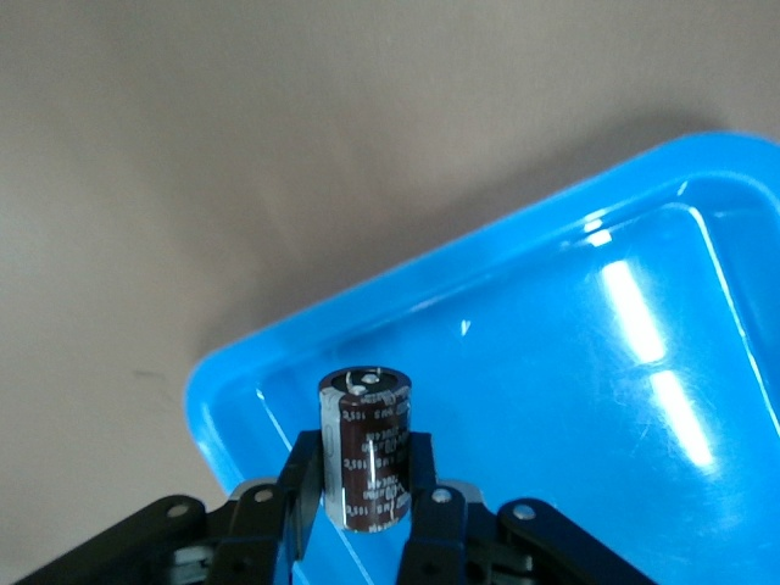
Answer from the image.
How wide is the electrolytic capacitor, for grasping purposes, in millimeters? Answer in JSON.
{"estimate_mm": 27}
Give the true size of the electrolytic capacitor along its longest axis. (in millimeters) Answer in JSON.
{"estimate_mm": 52}
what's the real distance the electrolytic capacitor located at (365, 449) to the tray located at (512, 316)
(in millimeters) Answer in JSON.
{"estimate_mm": 92}
